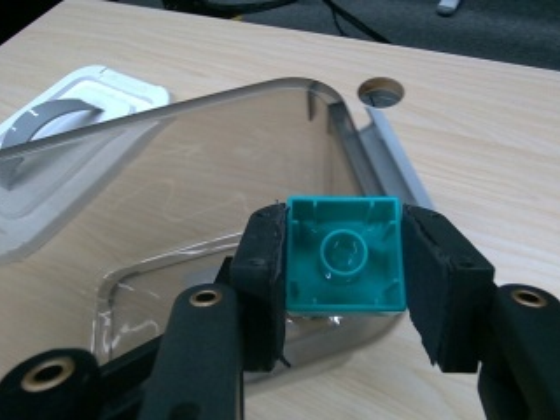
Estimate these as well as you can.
**How far does the camera sit from the teal block located at (343,254)?**
It's roughly 10.2 centimeters from the lens.

**Depth estimate for point (483,238), please.**
Its depth is about 28.9 centimeters.

**Tell me the distance from the viewpoint to point (349,49).**
I'd estimate 45.0 centimeters.

